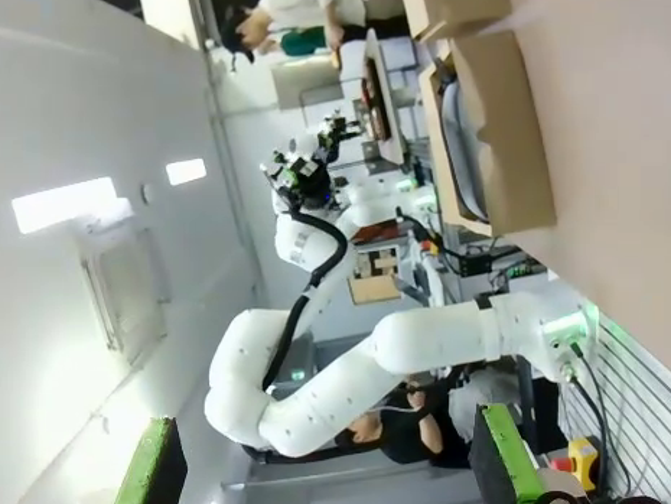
How far away does the box near 510,133 sit from the point where this was shot (meters)? Format: JSON -> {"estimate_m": 0.59}
How far away does the spot at 149,331 sit from the point where this was shot (meters)? Format: JSON -> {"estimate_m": 3.12}
How far away does the spot at 308,498 sit from the point where this was shot (meters)? Format: JSON -> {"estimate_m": 3.75}
How far away does the spot at 645,155 sit from the point where this was shot (meters)? Format: JSON -> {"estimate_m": 0.36}
How far away does the spot at 33,308 sit from the point where this was shot (meters)? Format: JSON -> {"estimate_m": 2.06}
How far away does the spot at 458,166 sit from the point where this was shot (meters)? Format: JSON -> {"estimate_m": 0.70}
Report the point-to-point distance between the spot at 149,331 and the box near 510,133. I need it in meters. Format: JSON -> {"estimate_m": 2.94}
Estimate how far from the lens the spot at 227,143 is. I need it in meters. Format: JSON -> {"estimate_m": 5.78}
